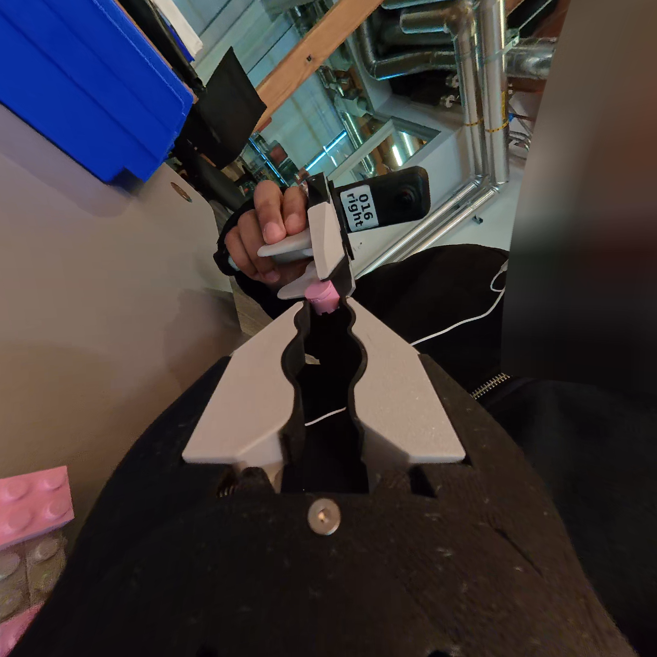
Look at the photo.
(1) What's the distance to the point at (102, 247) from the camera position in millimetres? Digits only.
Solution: 195
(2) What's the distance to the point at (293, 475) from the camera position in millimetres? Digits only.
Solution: 200
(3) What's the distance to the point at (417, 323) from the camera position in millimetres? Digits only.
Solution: 279
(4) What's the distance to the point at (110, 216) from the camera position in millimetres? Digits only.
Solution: 227
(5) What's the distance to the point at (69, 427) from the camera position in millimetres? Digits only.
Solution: 112
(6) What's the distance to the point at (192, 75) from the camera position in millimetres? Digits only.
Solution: 1154
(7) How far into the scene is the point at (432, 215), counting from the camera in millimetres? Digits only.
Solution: 2996
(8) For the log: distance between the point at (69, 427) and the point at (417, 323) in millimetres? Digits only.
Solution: 261
